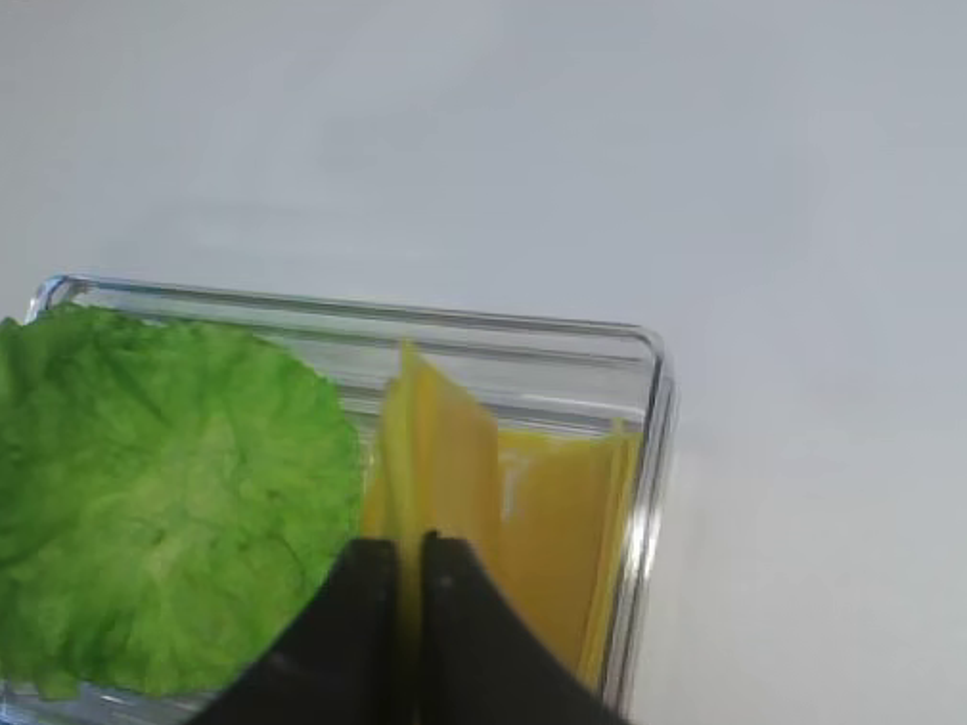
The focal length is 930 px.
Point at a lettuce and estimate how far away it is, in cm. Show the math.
Position in the image: (123, 494)
Edge pixels: (97, 682), (144, 324)
Size in pixels = sqrt((144 - 97)**2 + (682 - 324)**2) = 361 px
Physical size ~ 11.1 cm
Distance = focal length * physical size / size in pixels = 930 * 11.1 / 361 = 28.6 cm
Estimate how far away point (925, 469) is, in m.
0.26
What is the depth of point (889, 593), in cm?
25.5
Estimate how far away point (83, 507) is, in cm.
29.1
